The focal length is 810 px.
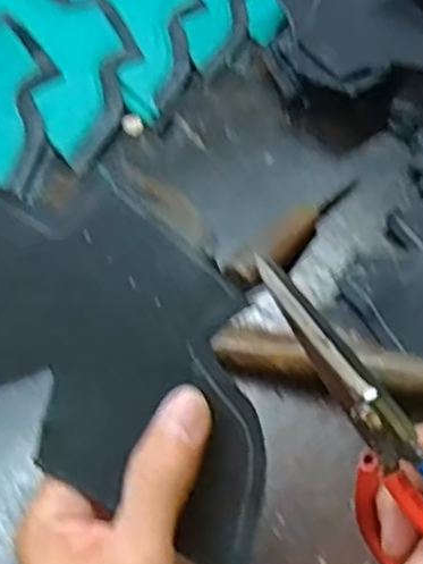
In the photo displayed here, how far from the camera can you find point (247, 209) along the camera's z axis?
48.2 cm

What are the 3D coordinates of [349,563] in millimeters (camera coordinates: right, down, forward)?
(62, 126, 358)

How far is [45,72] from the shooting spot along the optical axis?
0.519 metres

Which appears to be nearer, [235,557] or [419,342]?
[235,557]

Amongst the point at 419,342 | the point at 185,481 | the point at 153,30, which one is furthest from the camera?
the point at 153,30

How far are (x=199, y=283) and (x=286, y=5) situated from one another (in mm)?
301

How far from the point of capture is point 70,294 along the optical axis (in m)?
0.282

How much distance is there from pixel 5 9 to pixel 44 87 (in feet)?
0.262

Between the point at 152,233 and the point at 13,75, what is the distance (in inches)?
10.90

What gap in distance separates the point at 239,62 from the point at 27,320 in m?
0.318

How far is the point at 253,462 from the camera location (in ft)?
0.923

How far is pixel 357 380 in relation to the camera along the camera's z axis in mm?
279

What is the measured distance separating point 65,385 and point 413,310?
22.4 cm

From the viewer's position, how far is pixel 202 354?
28.2 cm

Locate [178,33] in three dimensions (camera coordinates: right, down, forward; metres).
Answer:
(-0.022, -0.168, 0.548)

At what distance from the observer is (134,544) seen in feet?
0.833

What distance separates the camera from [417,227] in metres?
0.469

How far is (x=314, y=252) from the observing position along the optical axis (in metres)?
0.467

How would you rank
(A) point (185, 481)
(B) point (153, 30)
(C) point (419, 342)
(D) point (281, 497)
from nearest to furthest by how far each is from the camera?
(A) point (185, 481) → (D) point (281, 497) → (C) point (419, 342) → (B) point (153, 30)

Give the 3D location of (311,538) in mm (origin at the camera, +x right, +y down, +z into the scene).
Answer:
(45, 116, 364)

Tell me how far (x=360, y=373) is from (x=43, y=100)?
315 mm

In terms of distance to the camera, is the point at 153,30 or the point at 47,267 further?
the point at 153,30

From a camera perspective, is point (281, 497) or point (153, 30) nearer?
point (281, 497)
